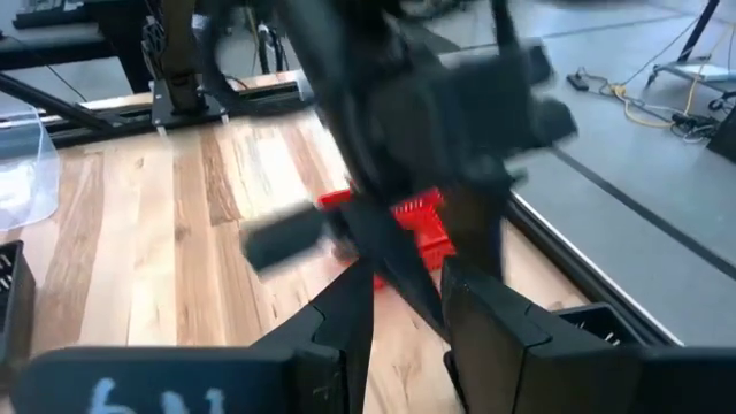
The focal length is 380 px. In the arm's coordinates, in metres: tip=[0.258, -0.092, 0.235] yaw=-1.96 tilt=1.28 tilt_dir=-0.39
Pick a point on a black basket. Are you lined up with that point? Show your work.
Black basket: pixel (16, 276)
Spot straight below the gripper: below the image
Error right in the image ~ -0.356 m
Error up in the image ~ 0.171 m
Image right, in the arm's axes = (cos(yaw), sin(yaw)) = (cos(-1.96), sin(-1.96)) = (-0.379, -0.925)
Image up, in the arm's axes = (-sin(yaw), cos(yaw)) = (0.925, -0.379)
Move = error right * image right + error up * image up = -0.356 * (-0.379, -0.925) + 0.171 * (0.925, -0.379) = (0.293, 0.264) m
New position = tip + move = (0.258, -0.092) + (0.293, 0.264) = (0.551, 0.172) m
Length of the move = sqrt(0.293**2 + 0.264**2) = 0.394 m
Lined up (within 0.02 m)? 0.394 >= 0.02, so no
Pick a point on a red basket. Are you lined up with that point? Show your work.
Red basket: pixel (415, 213)
Spot straight below the gripper: below the image
Error right in the image ~ 0.042 m
Error up in the image ~ 0.305 m
Image right, in the arm's axes = (cos(yaw), sin(yaw)) = (cos(-1.96), sin(-1.96)) = (-0.379, -0.925)
Image up, in the arm's axes = (-sin(yaw), cos(yaw)) = (0.925, -0.379)
Move = error right * image right + error up * image up = 0.042 * (-0.379, -0.925) + 0.305 * (0.925, -0.379) = (0.266, -0.154) m
New position = tip + move = (0.258, -0.092) + (0.266, -0.154) = (0.524, -0.246) m
Length of the move = sqrt(0.266**2 + (-0.154)**2) = 0.307 m
Lined up (within 0.02 m)? 0.307 >= 0.02, so no
